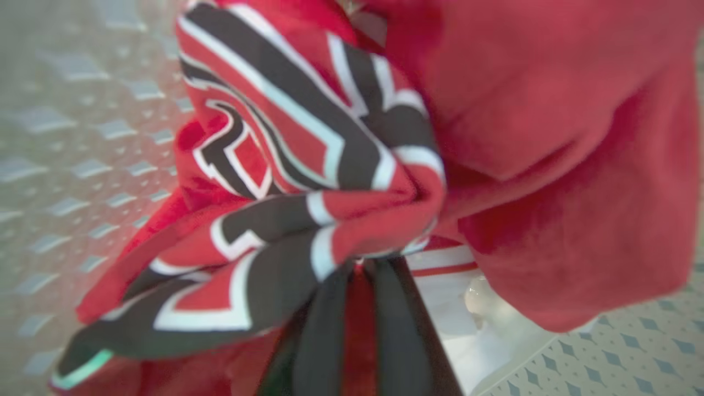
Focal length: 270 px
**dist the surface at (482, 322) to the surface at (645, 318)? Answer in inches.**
3 inches

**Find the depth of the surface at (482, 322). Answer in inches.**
6 inches

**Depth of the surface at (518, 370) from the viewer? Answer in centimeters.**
17 centimeters

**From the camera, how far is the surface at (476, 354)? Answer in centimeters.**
17 centimeters

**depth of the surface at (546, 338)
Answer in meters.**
0.17 meters

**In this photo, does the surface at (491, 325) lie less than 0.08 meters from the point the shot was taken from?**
no

